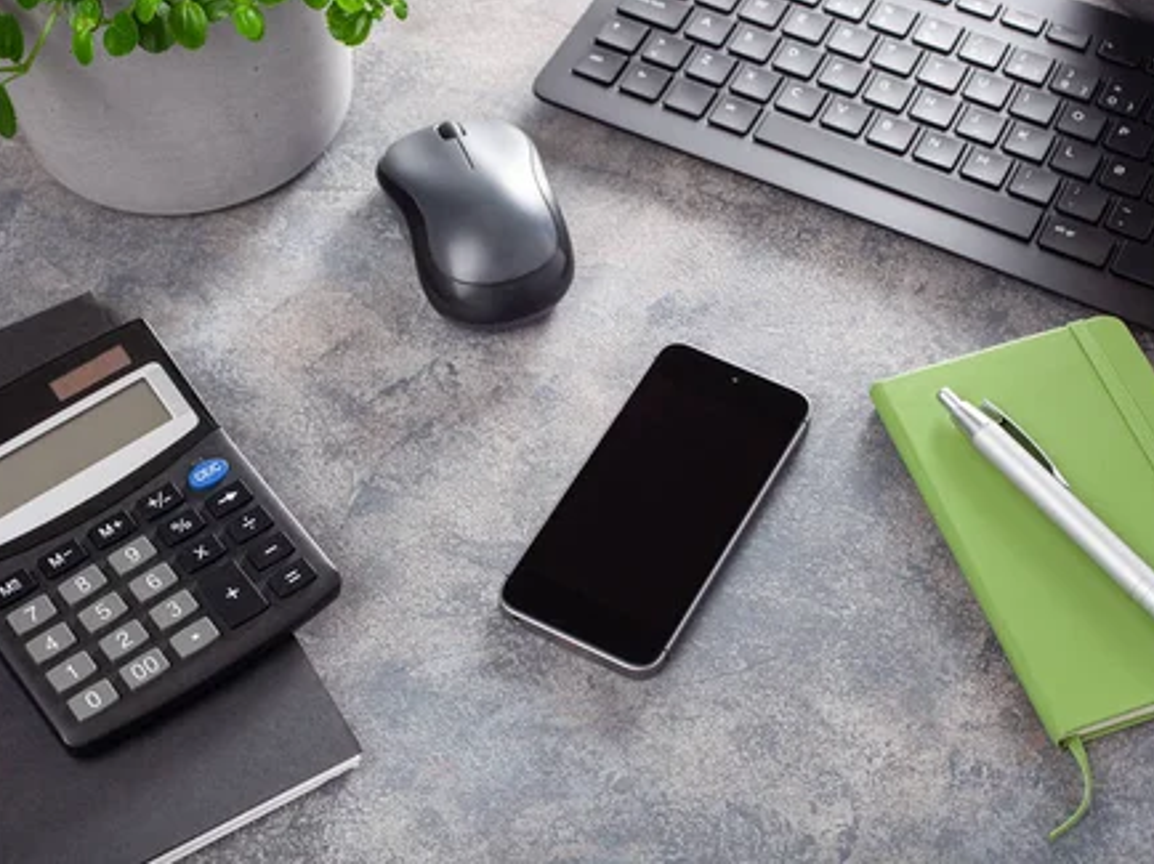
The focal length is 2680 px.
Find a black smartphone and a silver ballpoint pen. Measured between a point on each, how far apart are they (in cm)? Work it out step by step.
Black smartphone: pixel (655, 509), depth ~ 93.5 cm
Silver ballpoint pen: pixel (1083, 525), depth ~ 91.1 cm
Offset in the image plane ~ 14.5 cm
Depth offset = 93.5 - 91.1 = 2.4 cm
Distance = sqrt(offset in the image plane**2 + depth offset**2) = sqrt(14.5**2 + 2.4**2) = 14.7 cm
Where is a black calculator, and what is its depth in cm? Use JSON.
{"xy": [107, 535], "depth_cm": 91.4}
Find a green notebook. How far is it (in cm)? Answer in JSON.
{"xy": [1131, 493], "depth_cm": 92.8}
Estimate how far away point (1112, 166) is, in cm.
100.3
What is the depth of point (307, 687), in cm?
90.8
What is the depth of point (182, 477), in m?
0.929
